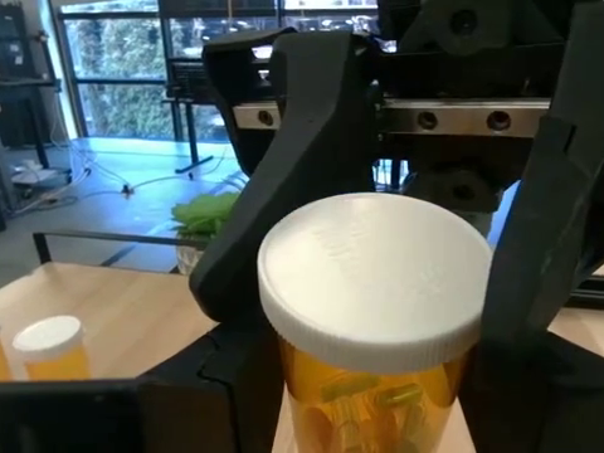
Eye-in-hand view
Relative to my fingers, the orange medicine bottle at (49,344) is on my left.
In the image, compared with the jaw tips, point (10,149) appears higher.
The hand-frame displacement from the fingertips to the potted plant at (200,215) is 156 mm left, 92 mm down and 359 mm forward.
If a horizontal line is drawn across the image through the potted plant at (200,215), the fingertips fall below it.
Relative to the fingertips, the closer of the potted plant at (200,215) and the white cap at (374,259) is the white cap.
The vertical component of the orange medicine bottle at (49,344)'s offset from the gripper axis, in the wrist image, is 53 mm down.
